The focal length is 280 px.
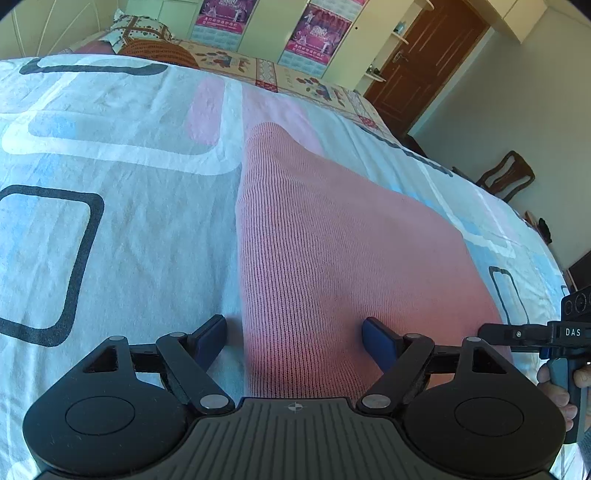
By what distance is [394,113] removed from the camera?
270.0cm

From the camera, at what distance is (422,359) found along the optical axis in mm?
80

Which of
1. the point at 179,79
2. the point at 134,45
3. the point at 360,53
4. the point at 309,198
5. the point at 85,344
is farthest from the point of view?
the point at 360,53

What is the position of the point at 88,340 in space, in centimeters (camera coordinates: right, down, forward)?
(-10.1, 4.0, 10.4)

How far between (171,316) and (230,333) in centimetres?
3.3

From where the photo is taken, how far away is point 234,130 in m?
0.250

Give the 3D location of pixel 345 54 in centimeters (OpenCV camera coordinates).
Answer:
(39.4, -160.8, 174.8)

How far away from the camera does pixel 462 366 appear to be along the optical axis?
0.070 m

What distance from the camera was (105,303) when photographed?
4.64 inches

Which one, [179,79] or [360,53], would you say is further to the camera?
[360,53]

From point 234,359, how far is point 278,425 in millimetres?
83

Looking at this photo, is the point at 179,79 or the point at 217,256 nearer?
the point at 217,256

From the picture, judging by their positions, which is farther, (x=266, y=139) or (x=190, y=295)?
(x=266, y=139)

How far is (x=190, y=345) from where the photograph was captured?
98 millimetres

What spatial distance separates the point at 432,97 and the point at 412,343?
3.449 m

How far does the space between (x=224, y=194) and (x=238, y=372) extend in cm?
12.8

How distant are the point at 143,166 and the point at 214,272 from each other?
104mm

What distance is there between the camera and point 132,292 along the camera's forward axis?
5.08 inches

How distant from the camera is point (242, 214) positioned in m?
0.160

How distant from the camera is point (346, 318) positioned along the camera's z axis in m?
0.137

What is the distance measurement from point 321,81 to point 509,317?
171.3 centimetres

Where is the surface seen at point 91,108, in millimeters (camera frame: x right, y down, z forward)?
(-197, -144, 185)

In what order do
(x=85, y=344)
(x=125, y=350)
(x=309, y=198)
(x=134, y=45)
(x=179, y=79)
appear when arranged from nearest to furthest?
(x=125, y=350) → (x=85, y=344) → (x=309, y=198) → (x=179, y=79) → (x=134, y=45)
